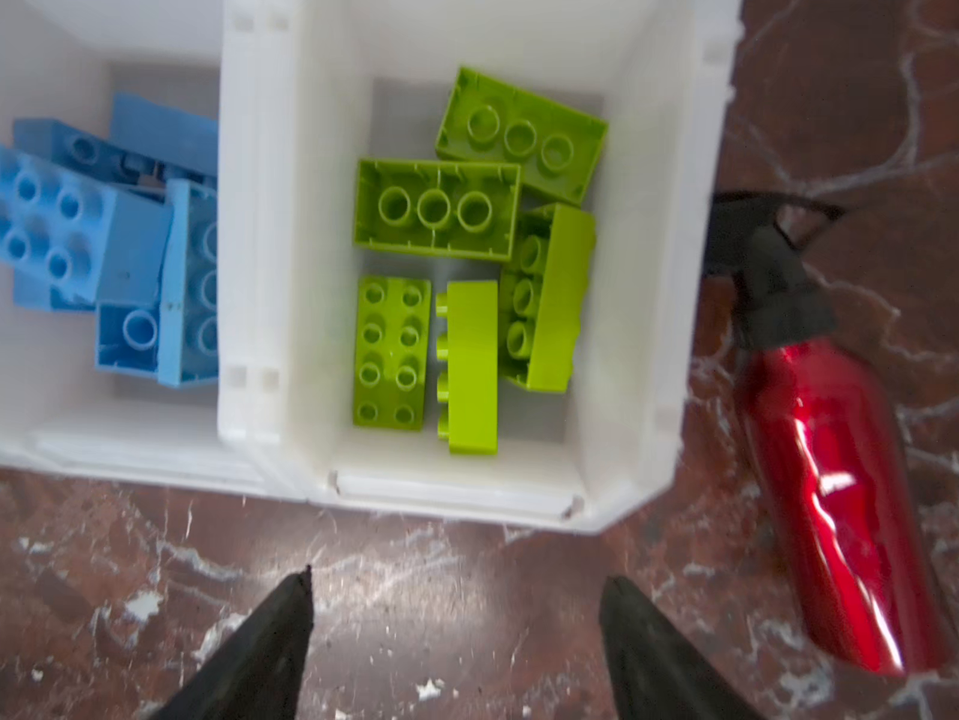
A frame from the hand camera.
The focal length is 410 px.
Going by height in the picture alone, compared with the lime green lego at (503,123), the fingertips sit lower.
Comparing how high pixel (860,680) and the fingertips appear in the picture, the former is lower.
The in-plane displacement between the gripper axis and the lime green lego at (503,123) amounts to 2.4 cm to the right and 9.4 cm up.
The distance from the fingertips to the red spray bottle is 14.9 cm.
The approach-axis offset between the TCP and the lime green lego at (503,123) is 12.8 cm.
